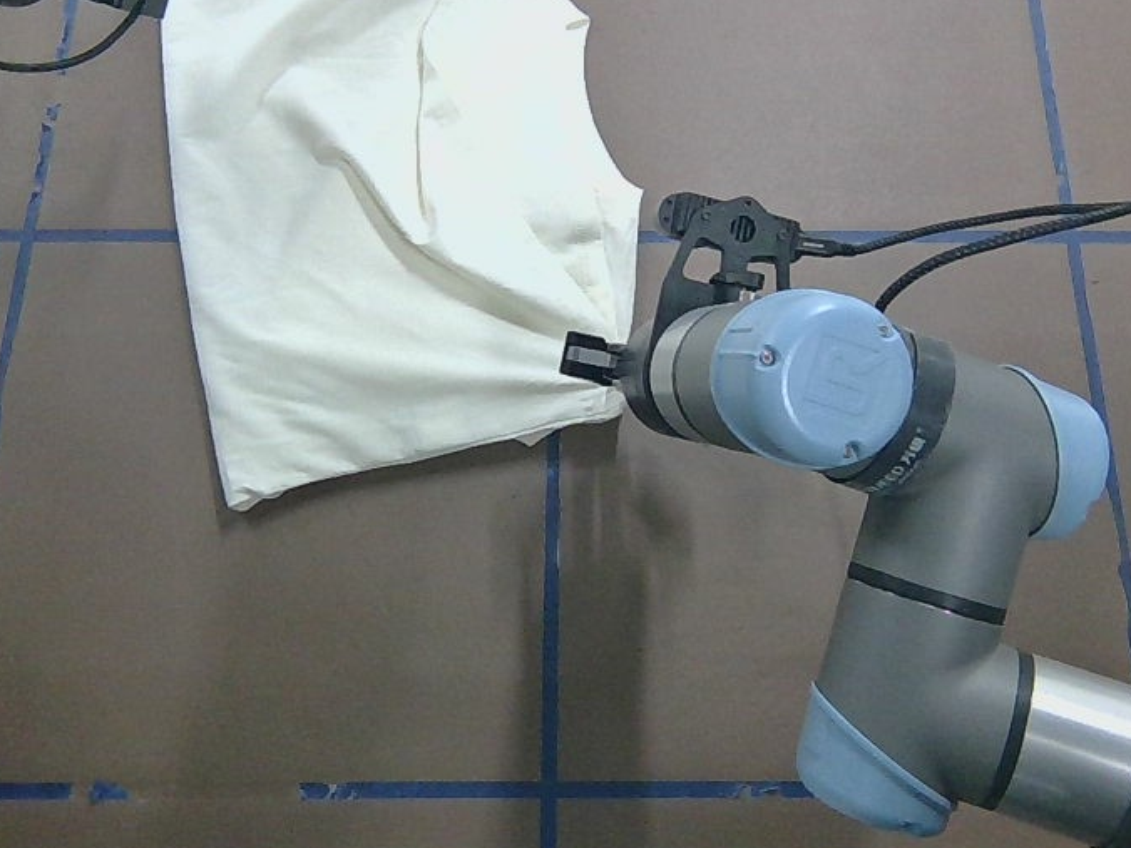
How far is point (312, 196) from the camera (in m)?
0.891
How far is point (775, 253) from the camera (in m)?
0.651
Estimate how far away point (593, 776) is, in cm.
76.1
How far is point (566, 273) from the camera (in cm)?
86.9
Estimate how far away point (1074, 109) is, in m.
0.939
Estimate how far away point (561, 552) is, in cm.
81.3
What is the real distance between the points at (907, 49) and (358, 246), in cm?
47.9
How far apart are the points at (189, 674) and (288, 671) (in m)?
0.066
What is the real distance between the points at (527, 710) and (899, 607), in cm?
31.9
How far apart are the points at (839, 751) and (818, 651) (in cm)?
25.7
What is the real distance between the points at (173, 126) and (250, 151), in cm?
7.3
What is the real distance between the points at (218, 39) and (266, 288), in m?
0.228
